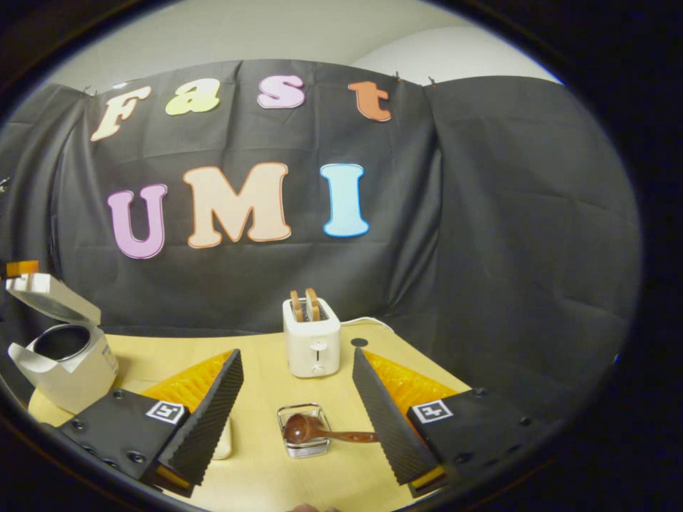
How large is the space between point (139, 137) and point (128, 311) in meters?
0.827

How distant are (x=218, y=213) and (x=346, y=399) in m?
0.748

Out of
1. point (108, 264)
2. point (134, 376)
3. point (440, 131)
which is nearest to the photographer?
point (134, 376)

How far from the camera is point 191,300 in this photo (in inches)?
28.27

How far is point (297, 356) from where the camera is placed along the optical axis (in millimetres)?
484

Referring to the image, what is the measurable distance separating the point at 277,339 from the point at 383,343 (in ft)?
1.165

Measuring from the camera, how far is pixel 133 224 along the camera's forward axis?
592 mm

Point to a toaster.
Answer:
(312, 346)

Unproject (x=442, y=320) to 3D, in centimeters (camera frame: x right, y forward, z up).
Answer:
(47.5, 94.6, -32.6)

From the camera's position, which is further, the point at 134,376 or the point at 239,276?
the point at 239,276

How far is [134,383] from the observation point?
30.9 centimetres

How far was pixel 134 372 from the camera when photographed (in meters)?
0.350

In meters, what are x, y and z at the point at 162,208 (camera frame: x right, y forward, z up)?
(-0.627, 0.613, 0.202)

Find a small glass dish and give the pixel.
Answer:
[308,451]

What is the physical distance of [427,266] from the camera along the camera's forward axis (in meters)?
0.952

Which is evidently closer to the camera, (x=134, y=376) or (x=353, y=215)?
(x=134, y=376)

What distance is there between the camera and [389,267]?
0.889m

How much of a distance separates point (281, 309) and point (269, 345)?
204 mm

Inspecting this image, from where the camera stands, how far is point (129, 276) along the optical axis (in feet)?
1.992
